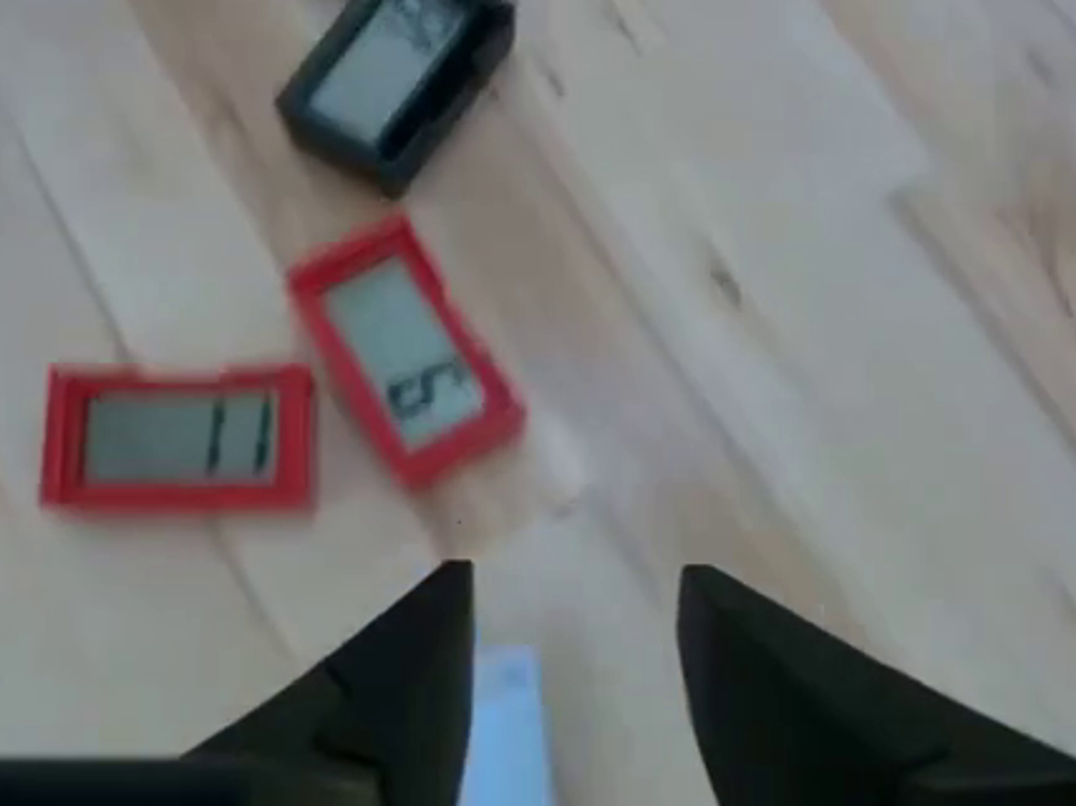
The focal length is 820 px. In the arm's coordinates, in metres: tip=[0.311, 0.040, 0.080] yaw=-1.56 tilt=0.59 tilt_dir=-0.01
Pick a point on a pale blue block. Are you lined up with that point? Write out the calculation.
Pale blue block: pixel (502, 731)
Where the gripper would land: (542, 624)
Gap right in the image: about -0.009 m
Gap up in the image: about -0.023 m
Image right, in the arm's axes = (cos(yaw), sin(yaw)) = (cos(-1.56), sin(-1.56)) = (0.011, -1.000)
Image up, in the arm's axes = (-sin(yaw), cos(yaw)) = (1.000, 0.011)
Move = gap right * image right + gap up * image up = -0.009 * (0.011, -1.000) + (-0.023) * (1.000, 0.011) = (-0.023, 0.009) m
Goal = tip + move = (0.311, 0.040) + (-0.023, 0.009) = (0.288, 0.049) m
Distance to move = sqrt((-0.023)^2 + 0.009^2) = 0.025 m
Lined up (within 0.02 m)? 0.025 >= 0.02, so no
